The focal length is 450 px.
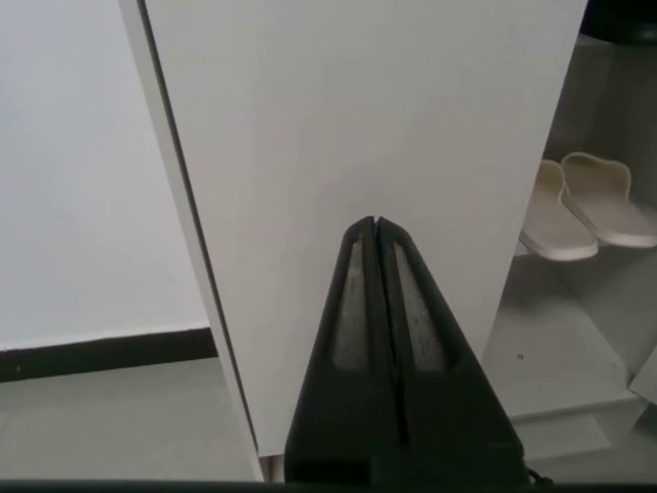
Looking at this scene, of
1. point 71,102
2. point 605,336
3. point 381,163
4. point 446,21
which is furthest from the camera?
point 605,336

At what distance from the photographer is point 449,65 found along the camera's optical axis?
10.20 inches

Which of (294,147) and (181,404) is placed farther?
(181,404)

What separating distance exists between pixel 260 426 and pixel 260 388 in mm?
65

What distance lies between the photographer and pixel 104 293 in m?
0.70

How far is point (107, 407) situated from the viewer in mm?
737

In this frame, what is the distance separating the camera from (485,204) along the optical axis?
1.081ft

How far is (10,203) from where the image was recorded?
1.930 feet

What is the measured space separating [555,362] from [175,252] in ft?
1.85

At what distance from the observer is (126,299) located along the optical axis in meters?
0.71

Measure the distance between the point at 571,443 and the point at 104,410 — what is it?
0.74 metres

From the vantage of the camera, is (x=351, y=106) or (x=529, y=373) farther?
(x=529, y=373)

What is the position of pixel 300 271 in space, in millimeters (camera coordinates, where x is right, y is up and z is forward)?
(-21, -19, 336)

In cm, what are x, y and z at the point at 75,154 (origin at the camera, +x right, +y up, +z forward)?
(-31.0, 11.3, 56.0)

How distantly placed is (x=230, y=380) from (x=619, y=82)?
60.0cm

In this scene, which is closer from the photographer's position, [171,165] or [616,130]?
[171,165]

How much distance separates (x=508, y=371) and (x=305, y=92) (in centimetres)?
51.2

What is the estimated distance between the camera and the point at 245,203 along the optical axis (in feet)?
0.96

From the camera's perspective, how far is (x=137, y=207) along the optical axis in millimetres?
615

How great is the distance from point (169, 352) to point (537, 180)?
0.64 meters

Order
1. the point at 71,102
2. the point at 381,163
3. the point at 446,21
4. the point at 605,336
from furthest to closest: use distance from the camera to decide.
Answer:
the point at 605,336 > the point at 71,102 > the point at 381,163 > the point at 446,21

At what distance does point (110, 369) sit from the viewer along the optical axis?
782 millimetres

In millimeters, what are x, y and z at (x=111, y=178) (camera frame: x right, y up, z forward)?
(-279, 87, 585)
